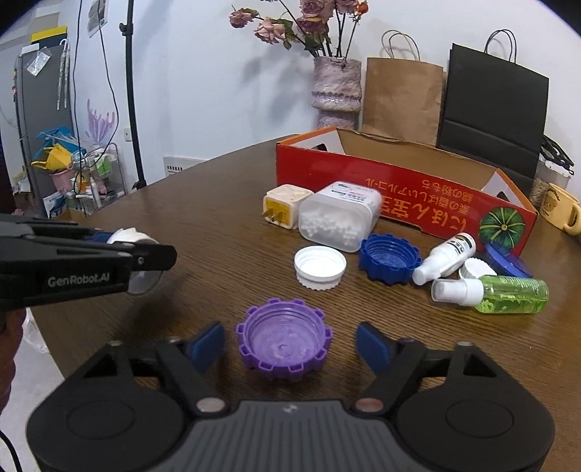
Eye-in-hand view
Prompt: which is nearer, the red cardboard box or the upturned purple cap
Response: the upturned purple cap

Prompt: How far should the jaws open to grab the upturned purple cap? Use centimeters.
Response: 5.2 centimetres

